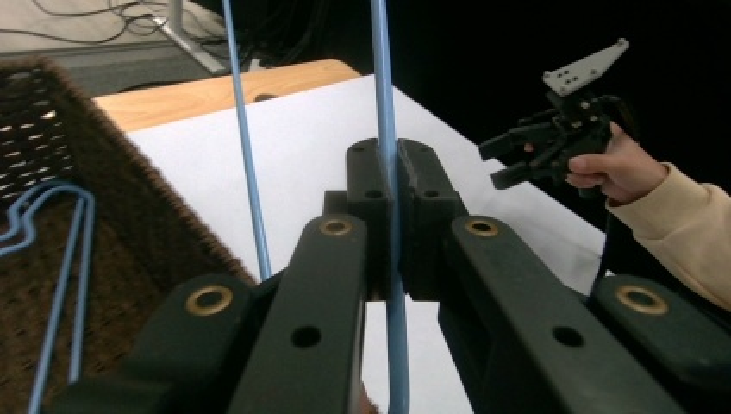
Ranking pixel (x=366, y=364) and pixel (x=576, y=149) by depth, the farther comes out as pixel (x=576, y=149).
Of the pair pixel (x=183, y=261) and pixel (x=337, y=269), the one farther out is pixel (x=183, y=261).
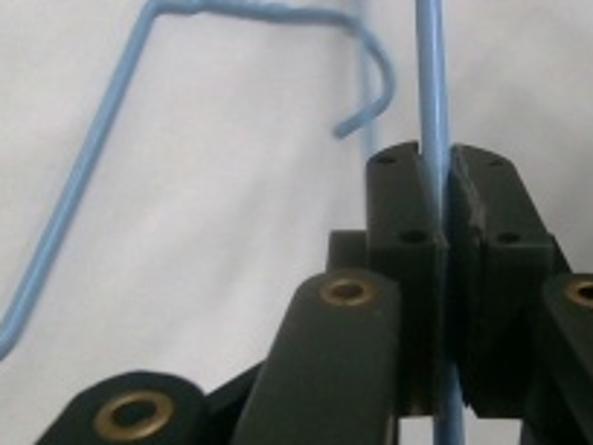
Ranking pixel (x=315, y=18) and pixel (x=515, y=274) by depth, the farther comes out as pixel (x=315, y=18).
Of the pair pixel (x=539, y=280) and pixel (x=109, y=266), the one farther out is pixel (x=109, y=266).
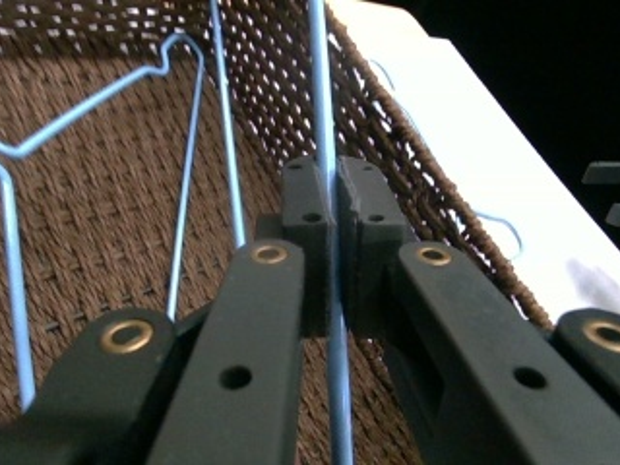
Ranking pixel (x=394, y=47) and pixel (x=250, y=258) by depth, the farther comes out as pixel (x=394, y=47).
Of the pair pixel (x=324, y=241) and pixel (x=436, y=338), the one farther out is pixel (x=324, y=241).
